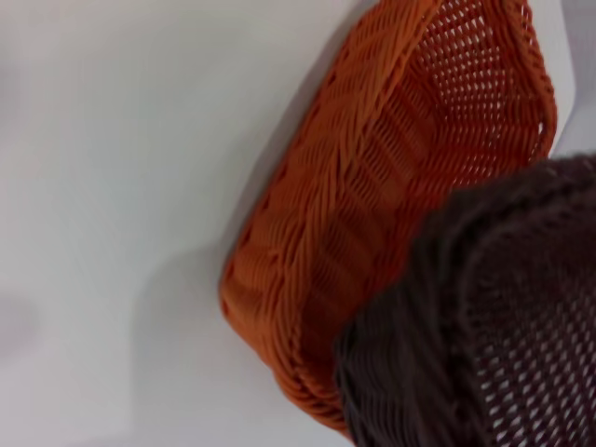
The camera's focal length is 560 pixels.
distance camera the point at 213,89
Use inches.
12.8 in
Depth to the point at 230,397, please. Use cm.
39.3 cm
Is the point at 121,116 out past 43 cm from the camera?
No
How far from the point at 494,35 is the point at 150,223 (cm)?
27.4 cm
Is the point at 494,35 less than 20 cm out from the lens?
No
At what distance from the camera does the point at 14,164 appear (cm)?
26.5 cm
